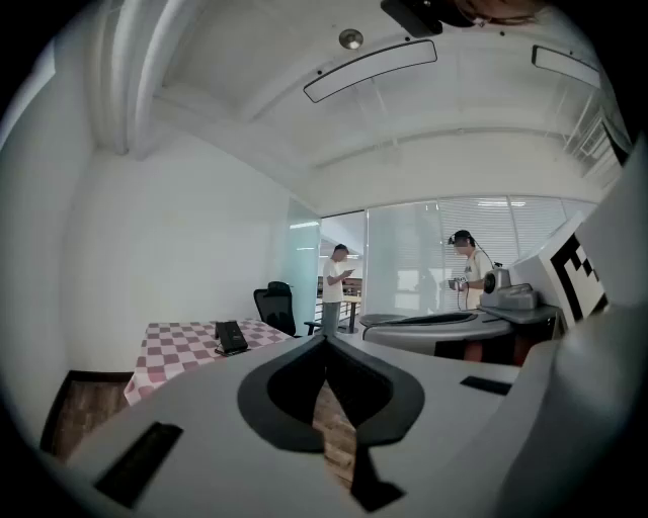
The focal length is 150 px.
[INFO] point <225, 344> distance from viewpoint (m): 0.59
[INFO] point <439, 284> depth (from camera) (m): 1.75
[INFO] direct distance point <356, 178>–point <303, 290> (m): 2.25
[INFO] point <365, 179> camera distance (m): 2.50
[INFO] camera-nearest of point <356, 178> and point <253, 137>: point <253, 137>
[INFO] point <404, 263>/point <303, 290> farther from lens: point <303, 290>
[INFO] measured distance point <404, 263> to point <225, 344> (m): 2.22
